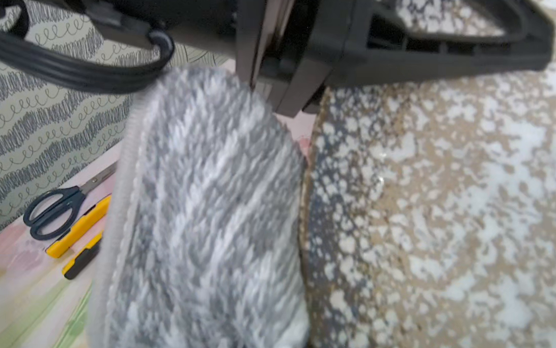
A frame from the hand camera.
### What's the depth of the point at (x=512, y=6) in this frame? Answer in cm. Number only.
10.8

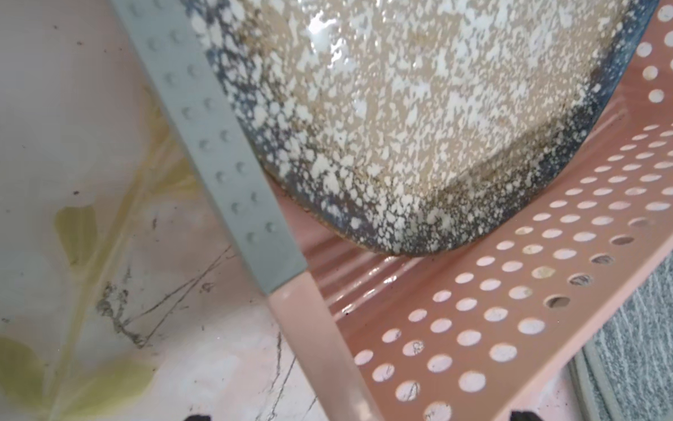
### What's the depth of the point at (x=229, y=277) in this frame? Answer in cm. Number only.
15.7

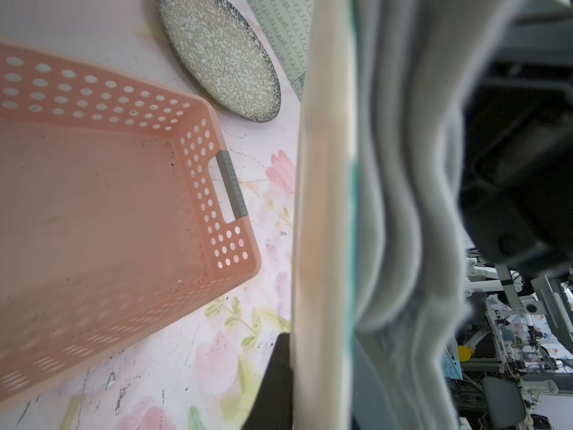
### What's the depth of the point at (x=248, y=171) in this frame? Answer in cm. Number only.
44.1

